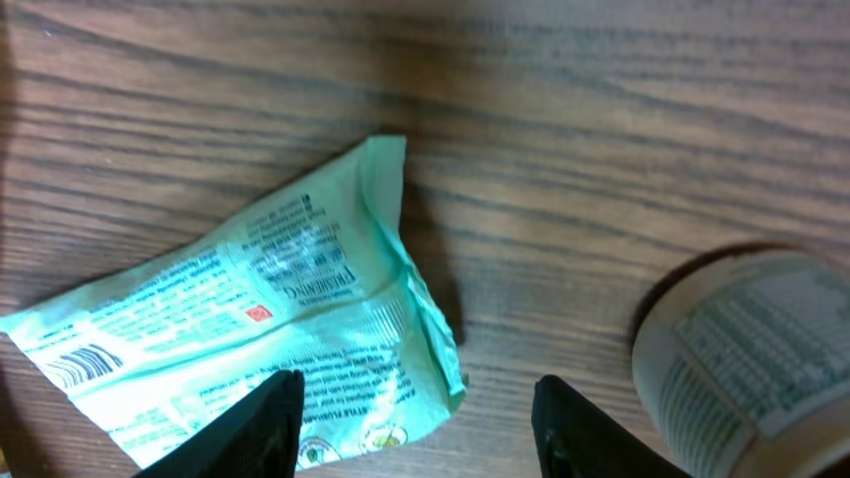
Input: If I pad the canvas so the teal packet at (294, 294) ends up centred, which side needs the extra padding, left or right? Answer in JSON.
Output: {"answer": "left"}
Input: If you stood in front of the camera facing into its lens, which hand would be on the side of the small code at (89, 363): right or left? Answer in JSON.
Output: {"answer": "right"}
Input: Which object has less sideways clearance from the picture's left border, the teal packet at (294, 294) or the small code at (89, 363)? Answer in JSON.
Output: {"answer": "the small code"}
